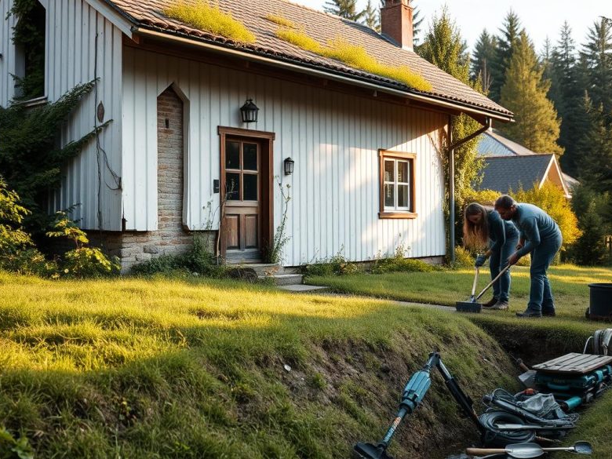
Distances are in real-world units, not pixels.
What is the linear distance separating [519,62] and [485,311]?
48935mm

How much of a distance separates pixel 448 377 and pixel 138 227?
5558 millimetres

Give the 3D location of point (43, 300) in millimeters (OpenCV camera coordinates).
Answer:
(-2558, 688, 6394)

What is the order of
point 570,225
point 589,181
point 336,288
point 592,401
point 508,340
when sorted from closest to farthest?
point 592,401
point 508,340
point 336,288
point 570,225
point 589,181

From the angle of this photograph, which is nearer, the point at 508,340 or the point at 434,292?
the point at 508,340

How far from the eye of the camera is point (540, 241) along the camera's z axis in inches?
370

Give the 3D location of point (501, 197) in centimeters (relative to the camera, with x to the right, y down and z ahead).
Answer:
(282, -46, 945)

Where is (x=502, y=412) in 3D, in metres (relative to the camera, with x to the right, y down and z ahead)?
(1.78, 1.66, 5.94)

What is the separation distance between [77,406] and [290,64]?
7877 millimetres

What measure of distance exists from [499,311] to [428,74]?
8475mm

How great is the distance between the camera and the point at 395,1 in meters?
18.3

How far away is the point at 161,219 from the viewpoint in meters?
10.2

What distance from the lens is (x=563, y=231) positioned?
22.5 m

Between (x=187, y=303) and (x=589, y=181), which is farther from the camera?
(x=589, y=181)

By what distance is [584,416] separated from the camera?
595 cm

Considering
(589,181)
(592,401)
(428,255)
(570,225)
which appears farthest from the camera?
(589,181)

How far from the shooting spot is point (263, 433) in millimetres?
4528

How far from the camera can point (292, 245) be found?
12.1 meters

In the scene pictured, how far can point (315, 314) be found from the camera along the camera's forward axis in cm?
708

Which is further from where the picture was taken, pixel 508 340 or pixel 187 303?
pixel 508 340

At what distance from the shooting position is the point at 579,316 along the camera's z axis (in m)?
9.46

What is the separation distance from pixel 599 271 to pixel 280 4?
10561 mm

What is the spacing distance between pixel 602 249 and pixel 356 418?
17.5 meters
